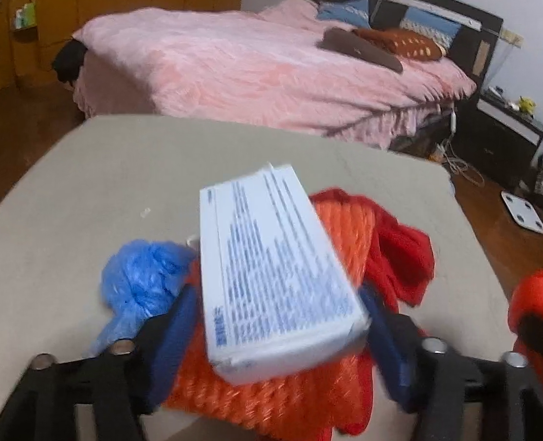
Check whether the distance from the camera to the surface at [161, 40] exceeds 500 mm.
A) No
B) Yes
B)
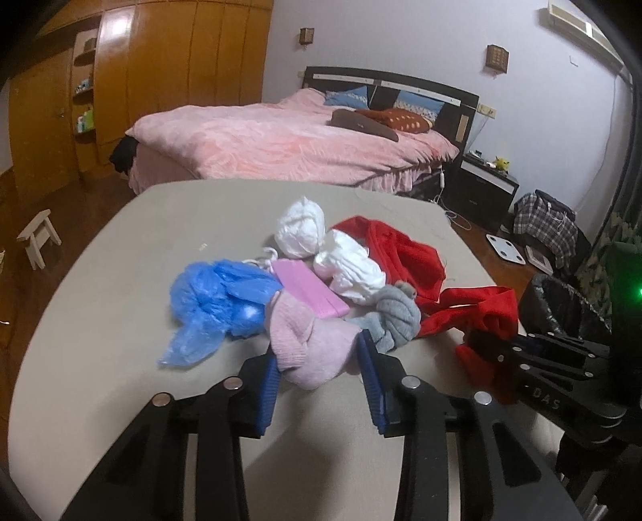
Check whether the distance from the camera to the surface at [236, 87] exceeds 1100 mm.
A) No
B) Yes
B)
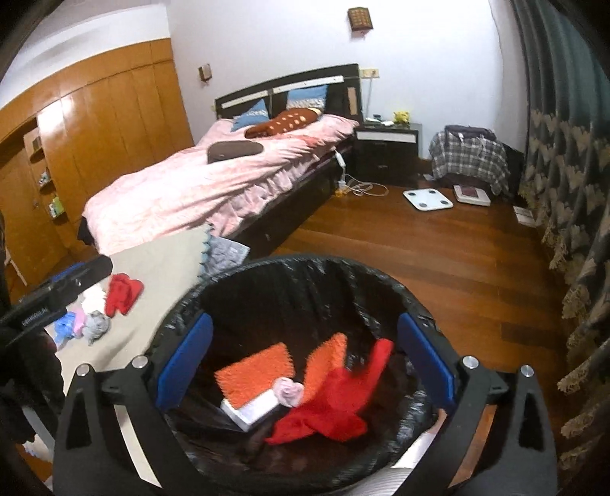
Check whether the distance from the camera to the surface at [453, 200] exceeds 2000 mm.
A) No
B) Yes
A)
